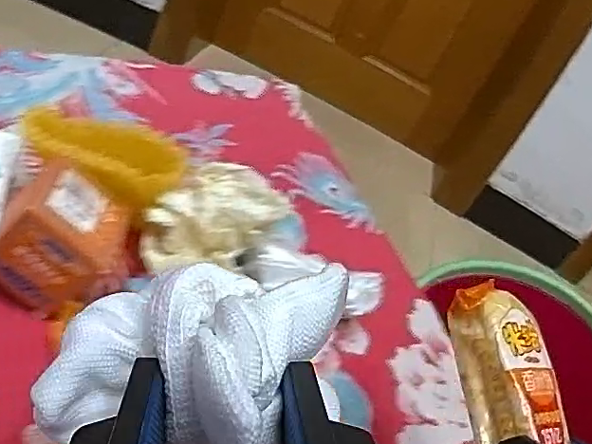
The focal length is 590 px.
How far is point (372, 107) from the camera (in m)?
1.669
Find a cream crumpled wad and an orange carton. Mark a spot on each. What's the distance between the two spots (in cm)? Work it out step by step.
Cream crumpled wad: pixel (213, 211), depth ≈ 27.7 cm
Orange carton: pixel (52, 234), depth ≈ 23.0 cm
Difference across the image ≈ 6.5 cm
Depth difference = 27.7 - 23.0 = 4.7 cm
Distance = √(difference across the image² + depth difference²) = √(6.5² + 4.7²) = 8.0 cm
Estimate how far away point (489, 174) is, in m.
1.435
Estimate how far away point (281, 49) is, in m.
1.667
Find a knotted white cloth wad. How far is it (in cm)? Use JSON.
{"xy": [233, 334], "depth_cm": 11.2}
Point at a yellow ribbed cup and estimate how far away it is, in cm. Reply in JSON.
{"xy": [110, 155], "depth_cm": 26.3}
